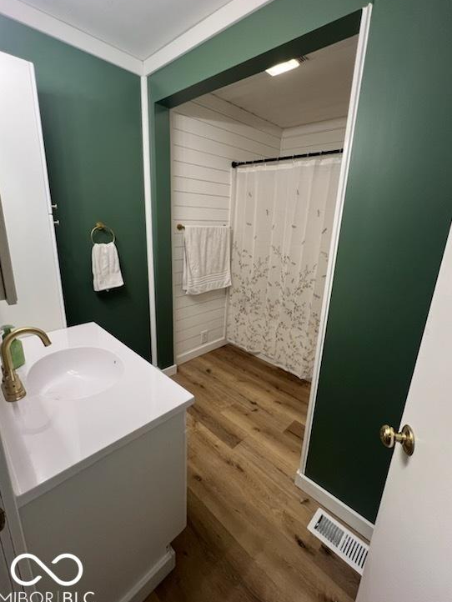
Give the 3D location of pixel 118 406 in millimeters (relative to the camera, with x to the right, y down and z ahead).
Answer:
(-350, 342, 874)

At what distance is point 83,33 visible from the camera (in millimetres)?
1484

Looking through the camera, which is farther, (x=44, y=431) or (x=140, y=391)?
(x=140, y=391)

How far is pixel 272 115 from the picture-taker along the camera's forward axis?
8.31 ft

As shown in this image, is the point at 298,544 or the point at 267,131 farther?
the point at 267,131

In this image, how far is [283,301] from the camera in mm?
2479

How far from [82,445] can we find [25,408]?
288 mm

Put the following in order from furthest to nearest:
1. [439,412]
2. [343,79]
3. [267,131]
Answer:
1. [267,131]
2. [343,79]
3. [439,412]

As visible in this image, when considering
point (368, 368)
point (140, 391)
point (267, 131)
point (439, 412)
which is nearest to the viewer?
point (439, 412)

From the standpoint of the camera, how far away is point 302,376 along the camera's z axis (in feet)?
8.09

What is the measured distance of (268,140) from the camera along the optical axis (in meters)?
2.77

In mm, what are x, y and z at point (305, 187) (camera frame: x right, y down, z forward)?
(644, -928, 2142)

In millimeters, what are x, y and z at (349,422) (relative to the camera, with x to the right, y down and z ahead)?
(571, 556, 1253)

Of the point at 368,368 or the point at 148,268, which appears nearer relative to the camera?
the point at 368,368

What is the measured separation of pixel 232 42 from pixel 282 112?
4.39ft

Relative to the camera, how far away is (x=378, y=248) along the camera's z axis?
1023mm

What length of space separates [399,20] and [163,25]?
1.24 metres

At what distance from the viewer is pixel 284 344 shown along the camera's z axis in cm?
255

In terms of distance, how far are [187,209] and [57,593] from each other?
7.41 ft

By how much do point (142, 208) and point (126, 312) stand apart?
2.68 feet

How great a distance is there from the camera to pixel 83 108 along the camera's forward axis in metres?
1.59

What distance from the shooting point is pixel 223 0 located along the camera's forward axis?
1262mm

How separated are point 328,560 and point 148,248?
6.92 ft
